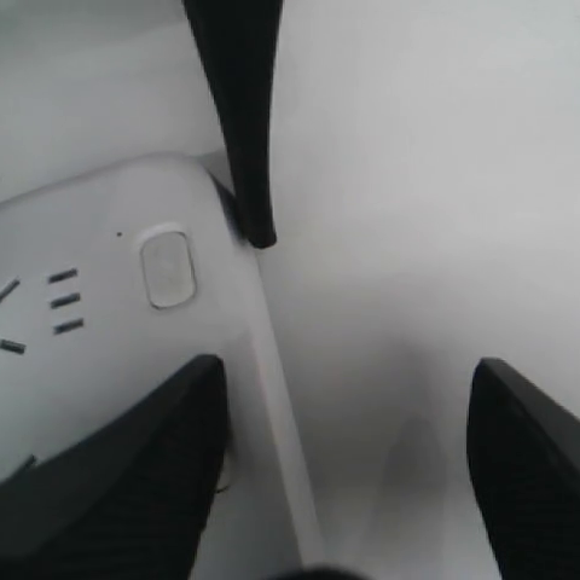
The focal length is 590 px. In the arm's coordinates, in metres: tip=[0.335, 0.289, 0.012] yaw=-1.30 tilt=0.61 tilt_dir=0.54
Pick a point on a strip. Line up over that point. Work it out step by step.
Strip: pixel (64, 276)
Going straight down, the gripper lands at: (363, 426)
Gap right in the picture ≈ -0.065 m
Gap up in the picture ≈ 0.032 m
Picture right, in the arm's axes = (cos(yaw), sin(yaw)) = (cos(-1.30), sin(-1.30)) = (0.267, -0.964)
Picture up, in the arm's axes = (-sin(yaw), cos(yaw)) = (0.964, 0.267)
Move = gap right × picture right + gap up × picture up = -0.065 × (0.267, -0.964) + 0.032 × (0.964, 0.267) = (0.013, 0.071) m
Goal = tip + move = (0.335, 0.289) + (0.013, 0.071) = (0.348, 0.360) m
Distance to move = √(0.013² + 0.071²) = 0.072 m
Lined up to begin with (within 0.02 m)? 0.072 ≥ 0.02, so no
